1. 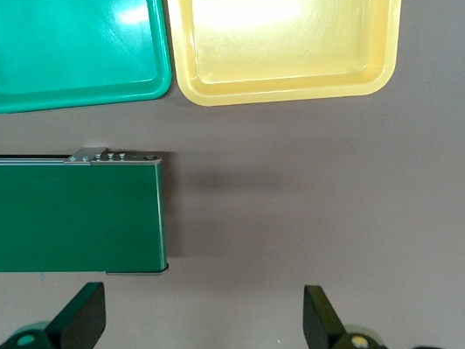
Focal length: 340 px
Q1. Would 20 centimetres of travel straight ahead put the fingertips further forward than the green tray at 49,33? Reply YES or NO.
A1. NO.

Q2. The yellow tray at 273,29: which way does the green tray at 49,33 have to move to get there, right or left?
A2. right

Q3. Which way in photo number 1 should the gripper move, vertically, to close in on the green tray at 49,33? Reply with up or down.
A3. up

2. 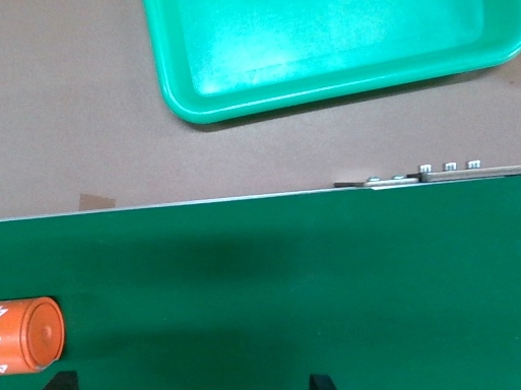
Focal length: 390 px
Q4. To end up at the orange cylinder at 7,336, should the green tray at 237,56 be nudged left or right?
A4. left

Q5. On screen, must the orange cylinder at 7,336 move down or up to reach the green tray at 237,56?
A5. up

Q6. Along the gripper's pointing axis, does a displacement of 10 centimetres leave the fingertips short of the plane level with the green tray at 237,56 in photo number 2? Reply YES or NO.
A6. YES.

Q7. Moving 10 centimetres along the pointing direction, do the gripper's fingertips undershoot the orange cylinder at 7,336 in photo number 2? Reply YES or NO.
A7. NO.

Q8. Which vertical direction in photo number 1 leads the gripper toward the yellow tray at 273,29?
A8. up

